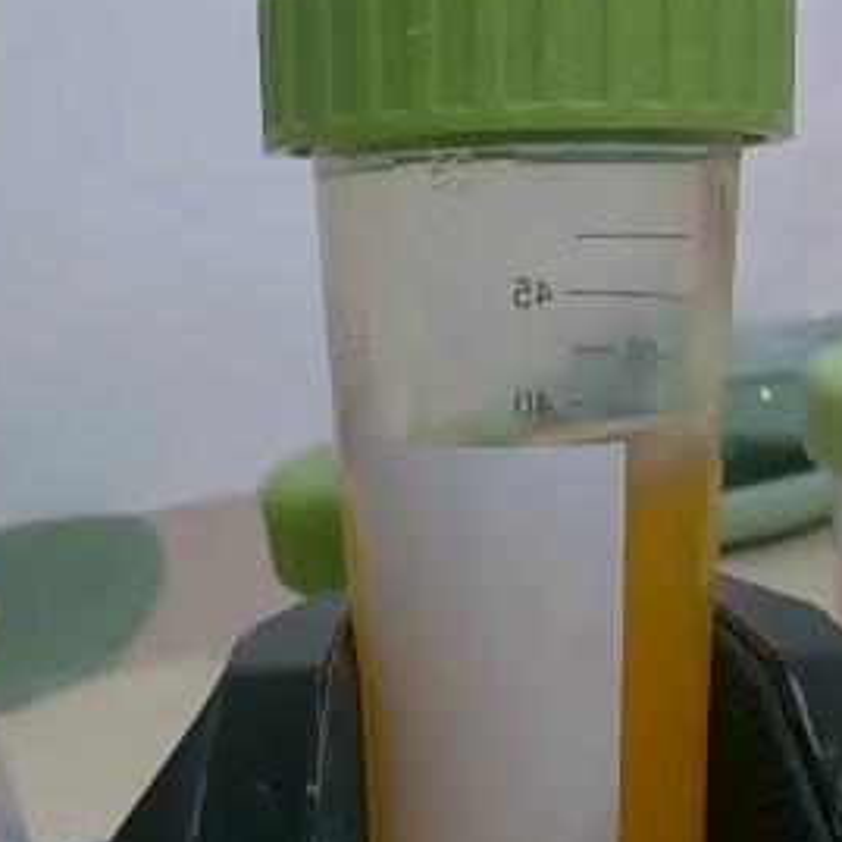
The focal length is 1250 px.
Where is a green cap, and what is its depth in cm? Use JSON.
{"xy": [555, 17], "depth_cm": 6.5}
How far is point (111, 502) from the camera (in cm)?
57.9
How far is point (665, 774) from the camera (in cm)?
8.1
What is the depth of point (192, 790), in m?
0.071
